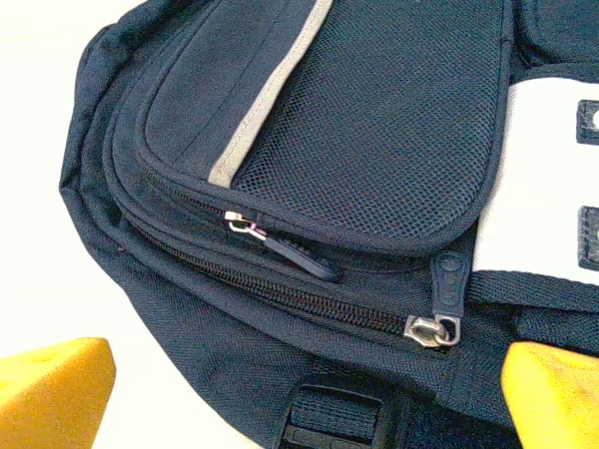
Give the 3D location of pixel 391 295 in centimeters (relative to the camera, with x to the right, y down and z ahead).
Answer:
(3.2, 2.4, 13.4)

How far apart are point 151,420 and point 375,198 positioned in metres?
0.12

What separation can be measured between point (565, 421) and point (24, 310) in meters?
0.23

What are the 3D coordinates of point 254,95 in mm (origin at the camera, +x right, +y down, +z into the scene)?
(-20, -58, 176)

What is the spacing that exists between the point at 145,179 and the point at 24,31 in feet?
1.42

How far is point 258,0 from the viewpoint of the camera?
0.23 m

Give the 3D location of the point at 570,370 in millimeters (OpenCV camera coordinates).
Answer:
(52, 28, 75)

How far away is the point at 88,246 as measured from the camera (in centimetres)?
17.9

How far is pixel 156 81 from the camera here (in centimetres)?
19.1

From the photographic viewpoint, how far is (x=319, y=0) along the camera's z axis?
0.738 feet

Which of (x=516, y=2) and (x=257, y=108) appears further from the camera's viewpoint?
(x=516, y=2)

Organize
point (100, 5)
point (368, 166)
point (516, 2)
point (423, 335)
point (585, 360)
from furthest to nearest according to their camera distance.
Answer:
point (100, 5) > point (516, 2) > point (368, 166) > point (423, 335) > point (585, 360)

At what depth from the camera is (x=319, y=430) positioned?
11.4cm

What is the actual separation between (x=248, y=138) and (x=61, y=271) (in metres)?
0.14

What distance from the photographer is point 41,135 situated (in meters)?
0.30

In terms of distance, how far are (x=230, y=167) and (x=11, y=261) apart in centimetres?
16.2

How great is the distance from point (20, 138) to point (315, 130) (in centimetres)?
26.4

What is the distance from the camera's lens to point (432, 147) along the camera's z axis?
0.16 m

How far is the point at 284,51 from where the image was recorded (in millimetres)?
196

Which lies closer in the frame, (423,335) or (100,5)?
(423,335)

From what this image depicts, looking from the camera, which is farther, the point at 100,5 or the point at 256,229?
the point at 100,5

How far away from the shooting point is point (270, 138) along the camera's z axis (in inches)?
6.52

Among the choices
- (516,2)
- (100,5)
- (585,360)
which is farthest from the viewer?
(100,5)
